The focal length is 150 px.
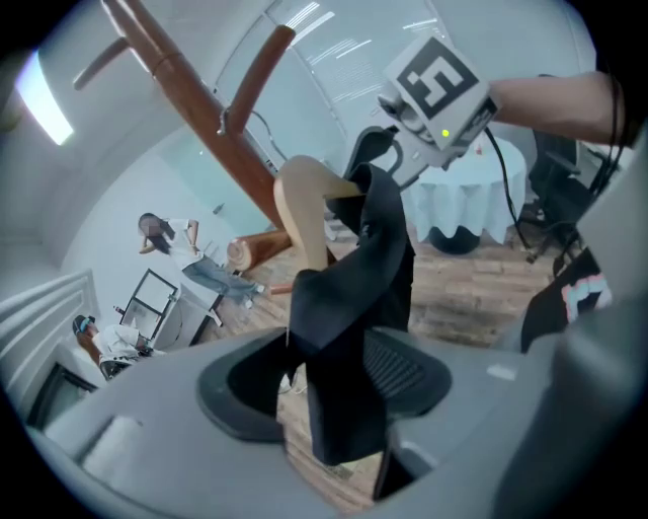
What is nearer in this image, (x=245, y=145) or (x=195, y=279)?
(x=245, y=145)

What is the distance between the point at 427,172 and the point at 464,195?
0.211m

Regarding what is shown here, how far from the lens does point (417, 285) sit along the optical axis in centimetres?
102.2

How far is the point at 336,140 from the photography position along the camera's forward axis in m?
1.350

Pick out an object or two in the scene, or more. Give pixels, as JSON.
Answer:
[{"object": "garment", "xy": [353, 304]}]

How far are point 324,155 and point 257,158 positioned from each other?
180.7 centimetres

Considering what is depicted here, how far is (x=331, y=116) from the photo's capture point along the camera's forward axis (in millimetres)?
1143

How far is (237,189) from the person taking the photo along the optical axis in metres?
2.308

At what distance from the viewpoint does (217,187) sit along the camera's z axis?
204.7 cm

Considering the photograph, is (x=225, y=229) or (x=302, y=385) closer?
(x=302, y=385)

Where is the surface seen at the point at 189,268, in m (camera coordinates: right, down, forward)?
(-1.408, 0.110, 1.275)

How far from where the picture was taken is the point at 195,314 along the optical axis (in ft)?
5.979

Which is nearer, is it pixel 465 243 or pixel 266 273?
pixel 465 243

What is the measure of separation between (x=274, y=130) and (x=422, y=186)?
182.0 cm

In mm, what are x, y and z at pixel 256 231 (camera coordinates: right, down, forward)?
(-1296, -484, 2693)

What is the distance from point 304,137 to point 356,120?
2.096 feet

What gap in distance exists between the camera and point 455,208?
55.8 centimetres

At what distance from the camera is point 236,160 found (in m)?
0.103
